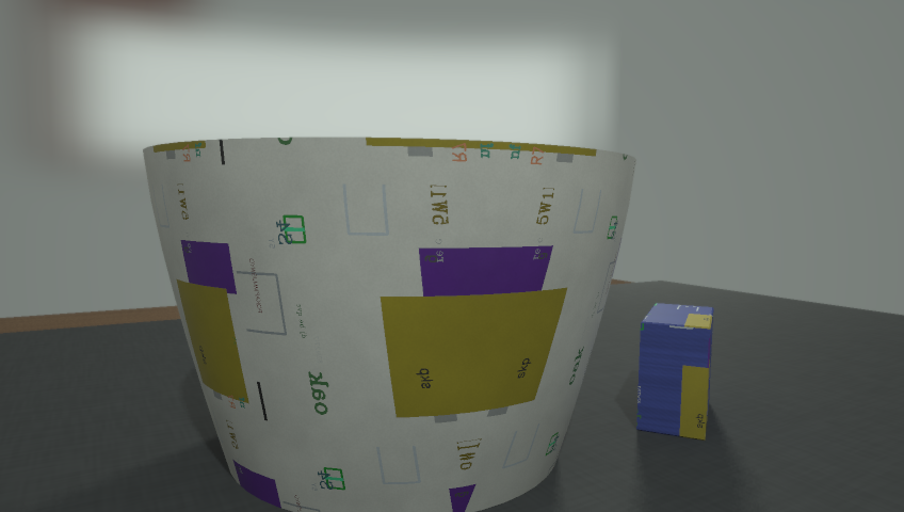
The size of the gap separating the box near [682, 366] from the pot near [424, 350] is 3.4 centimetres.
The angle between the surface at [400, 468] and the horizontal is 75 degrees.
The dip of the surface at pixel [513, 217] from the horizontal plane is 80 degrees.
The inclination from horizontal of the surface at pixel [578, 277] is 78 degrees.
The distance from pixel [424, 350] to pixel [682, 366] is 18.8 centimetres.
